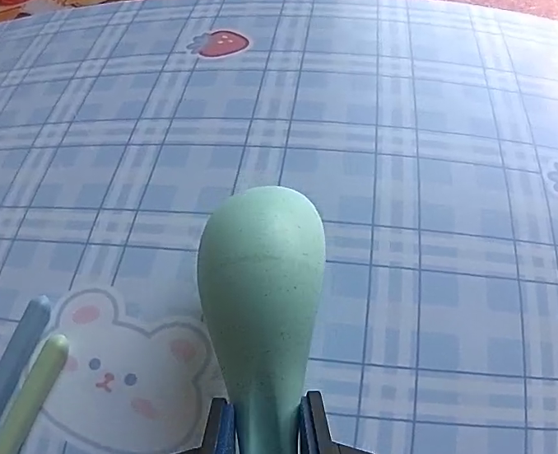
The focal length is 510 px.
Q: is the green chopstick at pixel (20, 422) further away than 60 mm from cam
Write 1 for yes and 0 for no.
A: 1
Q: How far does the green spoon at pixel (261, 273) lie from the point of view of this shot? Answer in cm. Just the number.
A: 12.5
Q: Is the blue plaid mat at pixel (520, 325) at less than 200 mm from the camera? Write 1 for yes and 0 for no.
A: 1
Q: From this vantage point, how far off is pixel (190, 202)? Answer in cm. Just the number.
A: 18.5
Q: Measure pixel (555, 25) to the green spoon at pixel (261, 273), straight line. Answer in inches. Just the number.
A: 9.5
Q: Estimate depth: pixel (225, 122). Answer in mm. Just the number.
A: 209
